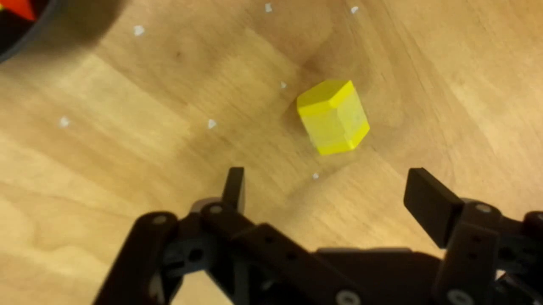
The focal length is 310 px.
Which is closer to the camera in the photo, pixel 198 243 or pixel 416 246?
pixel 198 243

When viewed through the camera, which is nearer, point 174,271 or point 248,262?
point 248,262

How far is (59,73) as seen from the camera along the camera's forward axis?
188mm

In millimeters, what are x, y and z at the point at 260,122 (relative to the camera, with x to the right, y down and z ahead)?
(-9, -24, 228)

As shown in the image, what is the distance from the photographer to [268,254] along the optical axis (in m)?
0.084

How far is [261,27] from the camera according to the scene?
7.94 inches

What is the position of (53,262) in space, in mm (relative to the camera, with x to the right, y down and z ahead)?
(-168, 83, 238)

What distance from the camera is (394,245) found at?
12.09 inches

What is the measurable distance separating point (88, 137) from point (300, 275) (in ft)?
0.619

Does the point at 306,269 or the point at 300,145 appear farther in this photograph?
the point at 300,145

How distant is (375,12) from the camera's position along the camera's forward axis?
213mm

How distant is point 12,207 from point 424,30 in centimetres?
31.6

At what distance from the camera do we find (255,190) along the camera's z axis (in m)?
0.250

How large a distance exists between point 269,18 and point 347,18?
54 millimetres

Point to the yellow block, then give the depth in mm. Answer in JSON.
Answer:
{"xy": [333, 121], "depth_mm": 198}

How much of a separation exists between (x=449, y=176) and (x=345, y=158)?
0.109 metres

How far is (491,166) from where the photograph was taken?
0.292m

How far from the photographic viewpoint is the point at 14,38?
0.425ft
